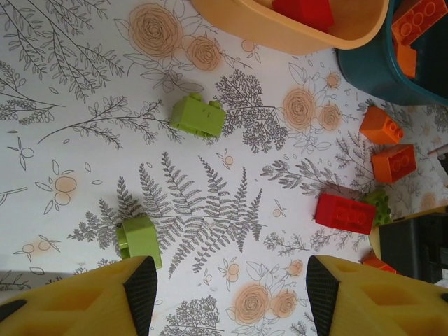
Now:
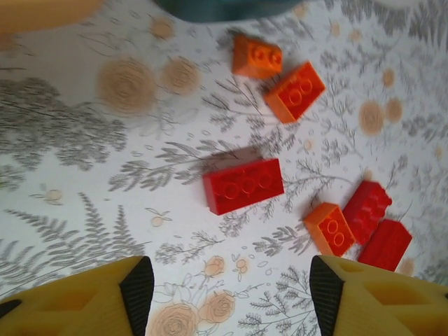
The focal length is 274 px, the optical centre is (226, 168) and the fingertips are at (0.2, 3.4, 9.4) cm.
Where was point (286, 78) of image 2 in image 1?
[390, 150]
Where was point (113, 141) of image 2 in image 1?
[277, 140]
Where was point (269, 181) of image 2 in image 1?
[363, 221]
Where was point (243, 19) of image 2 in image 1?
[378, 98]
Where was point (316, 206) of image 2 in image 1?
[373, 256]
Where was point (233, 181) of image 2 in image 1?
[345, 208]
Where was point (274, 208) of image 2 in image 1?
[347, 243]
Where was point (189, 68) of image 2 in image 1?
[337, 114]
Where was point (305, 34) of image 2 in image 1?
[408, 125]
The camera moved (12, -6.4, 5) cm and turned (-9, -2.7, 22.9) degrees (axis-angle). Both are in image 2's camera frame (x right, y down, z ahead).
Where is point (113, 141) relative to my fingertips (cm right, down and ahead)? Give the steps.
In image 1: (277, 140)
Lens distortion: small
Without the rotation = (277, 140) rotated by (9, 2.7, -22.9) degrees = (268, 75)
Shift in x = 268 - 113 = 155 px
Pixels from centre = 268 - 226 = 42 px
Depth = (focal length · move right - pixels from centre · move ahead) / shift = (274 · 12 - 42 · 5) / 155 = (3288 - 210) / 155 = 3078 / 155 = 19.9 cm
Right of the camera = (x - centre x) · depth / focal length = (113 - 226) · 19.9 / 274 = -8.2 cm
Down from the camera = (y - centre y) · depth / focal length = (141 - 168) · 19.9 / 274 = -2.0 cm
From the fingertips = (right, down, depth) - fingertips = (-8.2, -2.0, 19.9) - (0.2, 3.4, 9.4) = (-8.4, -5.4, 10.5) cm
Between the fingers? no
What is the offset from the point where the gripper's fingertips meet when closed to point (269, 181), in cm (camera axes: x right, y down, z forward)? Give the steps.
In image 1: (363, 221)
Lens distortion: small
Without the rotation = (363, 221) rotated by (9, 2.7, -22.9) degrees = (381, 118)
Shift in x = 381 - 269 = 112 px
Pixels from centre = 381 - 226 = 155 px
Depth = (focal length · move right - pixels from centre · move ahead) / shift = (274 · 12 - 155 · 5) / 112 = (3288 - 775) / 112 = 2513 / 112 = 22.4 cm
Right of the camera = (x - centre x) · depth / focal length = (269 - 226) · 22.4 / 274 = 3.5 cm
Down from the camera = (y - centre y) · depth / focal length = (181 - 168) · 22.4 / 274 = 1.1 cm
From the fingertips = (right, down, depth) - fingertips = (3.5, 1.1, 22.4) - (0.2, 3.4, 9.4) = (3.3, -2.3, 13.0) cm
Between the fingers? no
